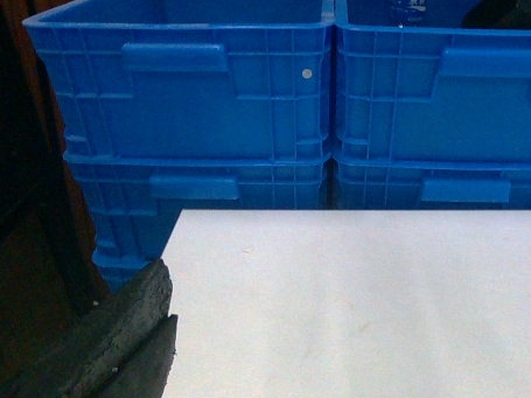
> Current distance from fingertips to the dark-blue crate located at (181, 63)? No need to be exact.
0.42 m
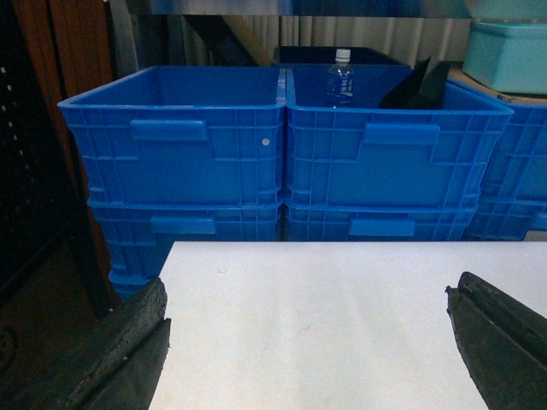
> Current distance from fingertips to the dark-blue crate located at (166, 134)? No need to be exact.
0.42 m
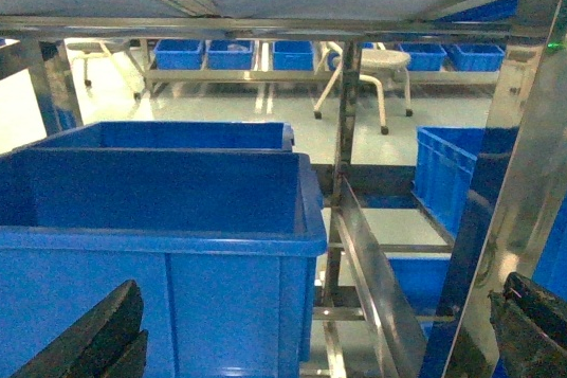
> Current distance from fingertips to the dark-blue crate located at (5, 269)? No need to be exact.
0.38 m
